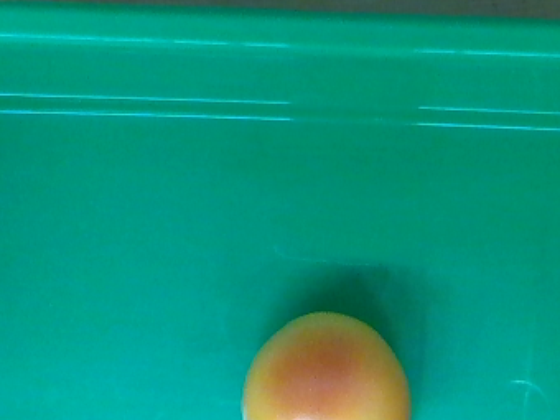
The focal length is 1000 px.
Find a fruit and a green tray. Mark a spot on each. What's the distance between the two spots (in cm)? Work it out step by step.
Fruit: at (325, 389), depth ≈ 35.1 cm
Green tray: at (61, 211), depth ≈ 40.5 cm
Offset across the image ≈ 11.9 cm
Depth offset = 40.5 - 35.1 = 5.4 cm
Straight-line distance = √(offset across the image² + depth offset²) = √(11.9² + 5.4²) = 13.1 cm
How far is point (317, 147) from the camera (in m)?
0.403
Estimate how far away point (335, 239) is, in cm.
40.4
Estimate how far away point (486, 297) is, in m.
0.403
